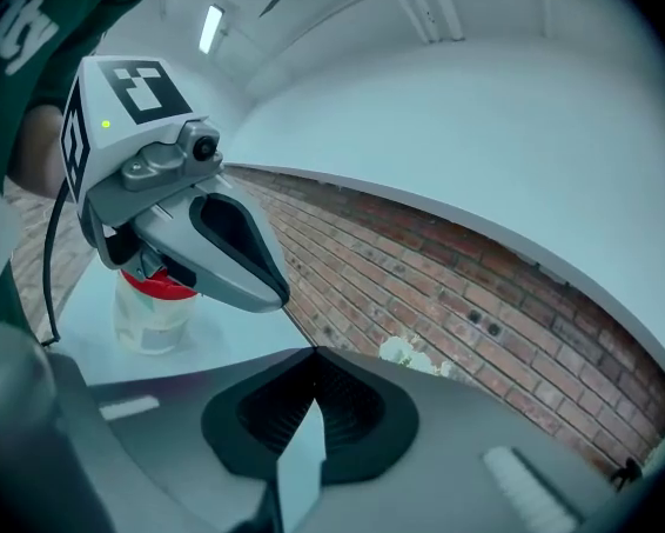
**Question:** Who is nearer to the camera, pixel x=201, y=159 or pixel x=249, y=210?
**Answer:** Pixel x=201, y=159

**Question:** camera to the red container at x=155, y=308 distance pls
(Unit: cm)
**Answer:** 23.0 centimeters

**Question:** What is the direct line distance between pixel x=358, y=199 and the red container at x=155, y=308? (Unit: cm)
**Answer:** 84.0 centimeters

